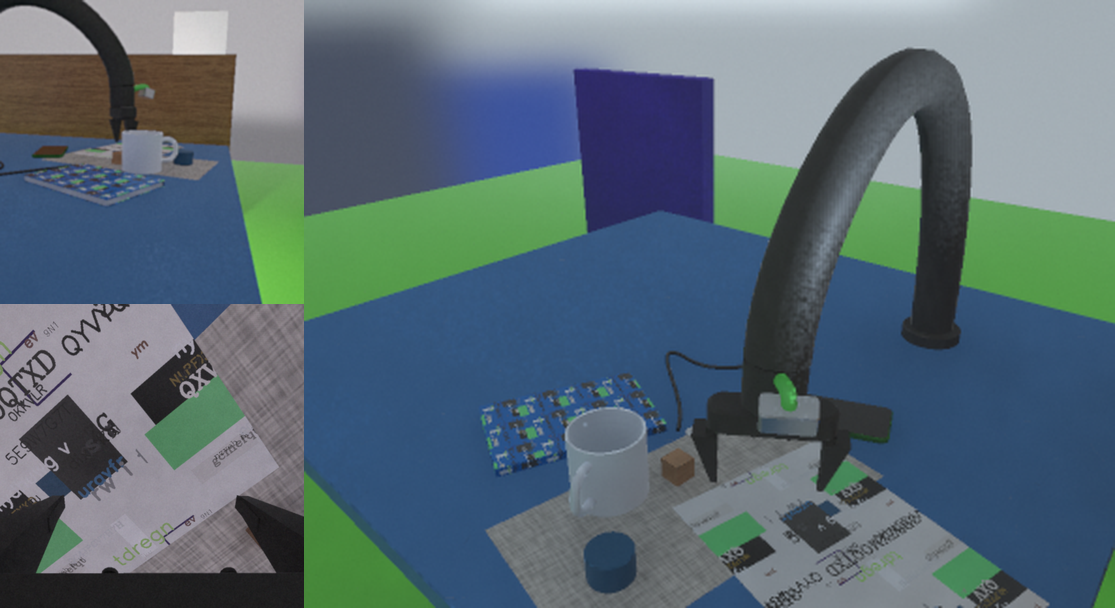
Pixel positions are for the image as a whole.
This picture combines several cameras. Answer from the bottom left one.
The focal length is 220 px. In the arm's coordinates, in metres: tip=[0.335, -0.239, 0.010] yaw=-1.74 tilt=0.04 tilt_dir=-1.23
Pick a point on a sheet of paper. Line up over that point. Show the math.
Sheet of paper: at (85, 427)
Going straight down, the gripper lands at: (146, 482)
Error right in the picture ≈ -0.042 m
Error up in the picture ≈ 0.040 m
Picture right, in the arm's axes = (cos(yaw), sin(yaw)) = (cos(-1.74), sin(-1.74)) = (-0.168, -0.986)
Picture up, in the arm's axes = (-sin(yaw), cos(yaw)) = (0.986, -0.168)
Move = error right · picture right + error up · picture up = -0.042 · (-0.168, -0.986) + 0.040 · (0.986, -0.168) = (0.046, 0.035) m
New position = tip + move = (0.335, -0.239) + (0.046, 0.035) = (0.381, -0.204) m
Length of the move = √(0.046² + 0.035²) = 0.058 m
Lined up before moving (within 0.02 m)? 0.058 ≥ 0.02, so no
